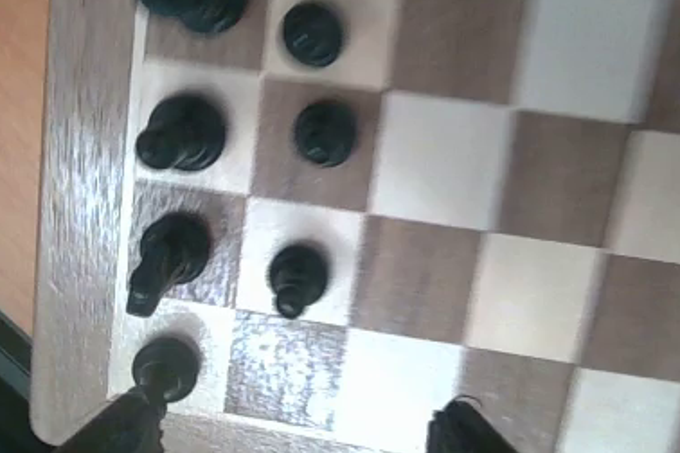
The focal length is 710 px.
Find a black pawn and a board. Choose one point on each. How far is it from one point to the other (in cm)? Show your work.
Black pawn: pixel (299, 270), depth ≈ 17.3 cm
Board: pixel (590, 225), depth ≈ 16.9 cm
Gap across the image ≈ 7.1 cm
Depth gap = 17.3 - 16.9 = 0.4 cm
Distance = √(gap across the image² + depth gap²) = √(7.1² + 0.4²) = 7.1 cm
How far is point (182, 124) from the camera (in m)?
0.157
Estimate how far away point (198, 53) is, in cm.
17.1
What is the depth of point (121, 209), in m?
0.182
